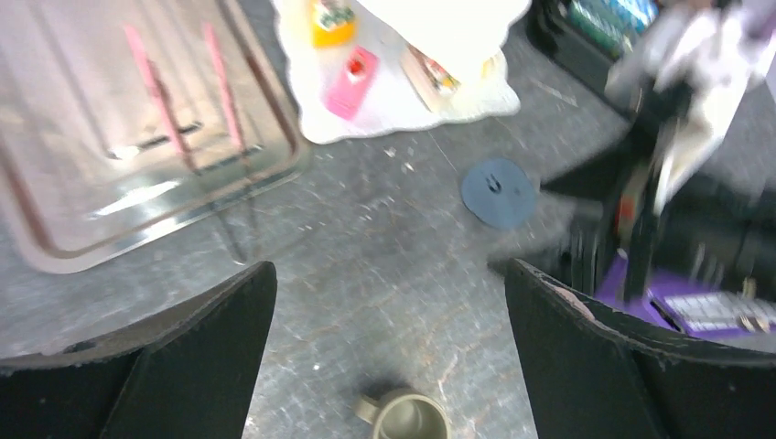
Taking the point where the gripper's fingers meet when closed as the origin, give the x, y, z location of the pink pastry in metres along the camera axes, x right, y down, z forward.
(-0.045, -0.142, 0.239)
